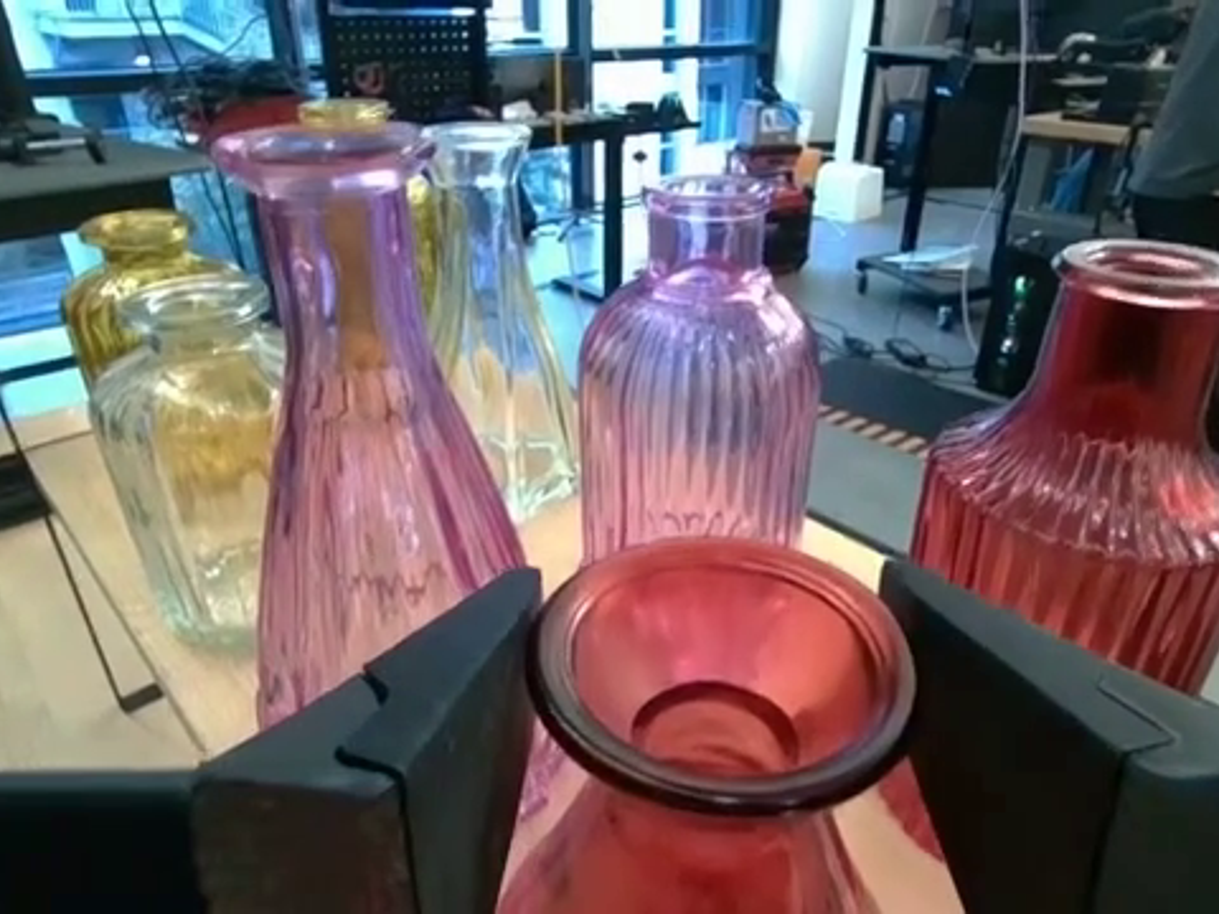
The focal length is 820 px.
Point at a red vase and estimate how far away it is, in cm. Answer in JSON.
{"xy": [717, 658], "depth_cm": 10.2}
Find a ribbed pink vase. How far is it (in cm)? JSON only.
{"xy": [392, 536], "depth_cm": 15.1}
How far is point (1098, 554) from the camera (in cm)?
13.5
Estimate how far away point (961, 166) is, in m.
3.655
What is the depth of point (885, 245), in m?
4.252
